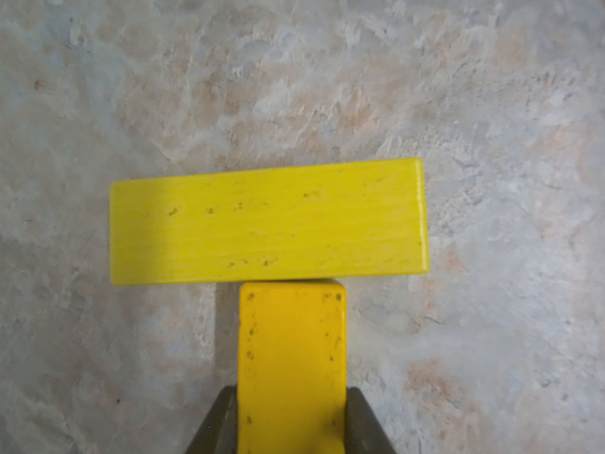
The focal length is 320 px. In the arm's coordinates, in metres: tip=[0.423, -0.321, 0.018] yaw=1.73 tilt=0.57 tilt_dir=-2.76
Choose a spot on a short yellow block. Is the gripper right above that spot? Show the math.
Short yellow block: at (291, 336)
Spot straight below the gripper: (295, 398)
Error right in the picture ~ 0.001 m
Error up in the picture ~ 0.020 m
Picture right, in the arm's axes = (cos(yaw), sin(yaw)) = (cos(1.73), sin(1.73)) = (-0.159, 0.987)
Picture up, in the arm's axes = (-sin(yaw), cos(yaw)) = (-0.987, -0.159)
Move = error right * picture right + error up * picture up = 0.001 * (-0.159, 0.987) + 0.020 * (-0.987, -0.159) = (-0.020, -0.002) m
New position = tip + move = (0.423, -0.321) + (-0.020, -0.002) = (0.403, -0.323) m
Distance to move = sqrt((-0.020)**2 + (-0.002)**2) = 0.02010 m
Lined up (within 0.02 m)? 0.02010 >= 0.02, so no
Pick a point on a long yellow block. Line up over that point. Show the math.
Long yellow block: at (268, 221)
Spot straight below the gripper: (295, 398)
Error right in the picture ~ -0.006 m
Error up in the picture ~ 0.047 m
Picture right, in the arm's axes = (cos(yaw), sin(yaw)) = (cos(1.73), sin(1.73)) = (-0.159, 0.987)
Picture up, in the arm's axes = (-sin(yaw), cos(yaw)) = (-0.987, -0.159)
Move = error right * picture right + error up * picture up = -0.006 * (-0.159, 0.987) + 0.047 * (-0.987, -0.159) = (-0.045, -0.013) m
New position = tip + move = (0.423, -0.321) + (-0.045, -0.013) = (0.378, -0.334) m
Distance to move = sqrt((-0.045)**2 + (-0.013)**2) = 0.047 m
Lined up before the move (within 0.02 m)? 0.047 >= 0.02, so no
